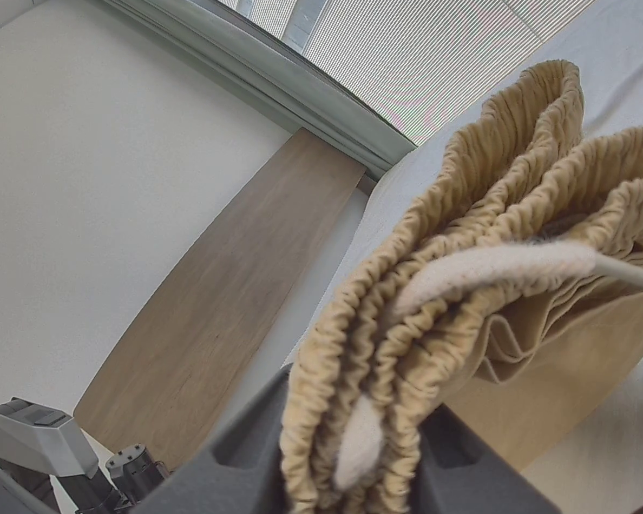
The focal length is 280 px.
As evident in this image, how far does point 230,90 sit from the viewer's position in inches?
49.88

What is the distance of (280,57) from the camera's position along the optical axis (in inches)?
40.47

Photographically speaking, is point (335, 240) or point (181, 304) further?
point (335, 240)

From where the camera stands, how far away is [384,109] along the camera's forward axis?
1.128 metres

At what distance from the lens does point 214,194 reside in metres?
1.105

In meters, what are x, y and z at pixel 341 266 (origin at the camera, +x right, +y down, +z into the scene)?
(0.071, 0.036, 1.018)

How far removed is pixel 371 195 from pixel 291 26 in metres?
0.865

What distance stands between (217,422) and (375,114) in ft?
4.381

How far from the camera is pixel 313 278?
110.2cm

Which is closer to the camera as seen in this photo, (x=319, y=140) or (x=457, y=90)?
(x=457, y=90)

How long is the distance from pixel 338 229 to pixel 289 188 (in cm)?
27.6

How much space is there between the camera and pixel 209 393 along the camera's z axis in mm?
840

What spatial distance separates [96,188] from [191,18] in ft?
2.875

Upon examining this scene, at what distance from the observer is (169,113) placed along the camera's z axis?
112.0cm

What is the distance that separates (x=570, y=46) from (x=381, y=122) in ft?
2.625

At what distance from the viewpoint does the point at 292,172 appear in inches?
47.11

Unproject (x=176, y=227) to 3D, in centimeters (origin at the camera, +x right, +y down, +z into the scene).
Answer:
(-55.3, -10.2, 101.1)

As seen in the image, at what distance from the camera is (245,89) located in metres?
1.224

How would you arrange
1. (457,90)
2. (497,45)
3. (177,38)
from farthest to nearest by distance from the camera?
(177,38) > (457,90) > (497,45)

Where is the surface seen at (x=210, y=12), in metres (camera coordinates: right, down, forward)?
(-0.540, -1.096, 0.959)

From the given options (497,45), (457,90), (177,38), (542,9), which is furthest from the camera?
(177,38)

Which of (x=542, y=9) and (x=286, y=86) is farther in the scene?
(x=286, y=86)

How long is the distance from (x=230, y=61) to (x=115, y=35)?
81.3 cm
